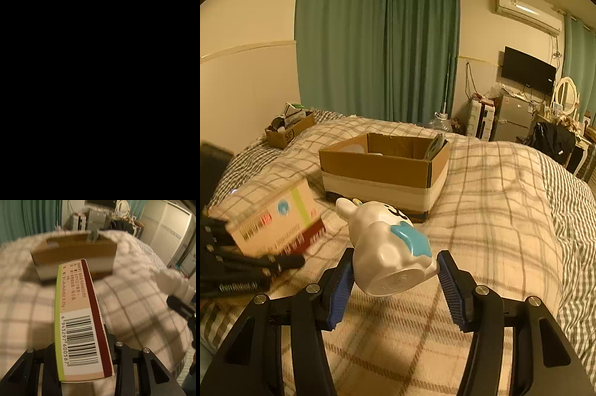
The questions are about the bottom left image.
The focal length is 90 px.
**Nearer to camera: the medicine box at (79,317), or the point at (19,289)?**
The medicine box at (79,317).

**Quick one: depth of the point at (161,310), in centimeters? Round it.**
Depth: 16 cm.

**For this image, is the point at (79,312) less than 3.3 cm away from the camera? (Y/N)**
N.

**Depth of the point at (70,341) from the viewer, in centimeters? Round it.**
It's 6 cm away.

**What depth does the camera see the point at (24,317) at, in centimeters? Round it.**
That's 13 cm.

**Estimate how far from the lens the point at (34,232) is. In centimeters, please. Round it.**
144 cm or so.

